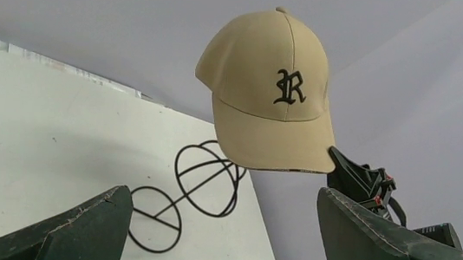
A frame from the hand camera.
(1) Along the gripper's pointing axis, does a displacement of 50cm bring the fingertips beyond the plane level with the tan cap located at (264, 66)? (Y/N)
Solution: Y
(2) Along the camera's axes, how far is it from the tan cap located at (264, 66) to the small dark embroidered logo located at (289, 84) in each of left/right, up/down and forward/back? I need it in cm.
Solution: right by 3.2cm / down by 2.3cm / back by 0.0cm
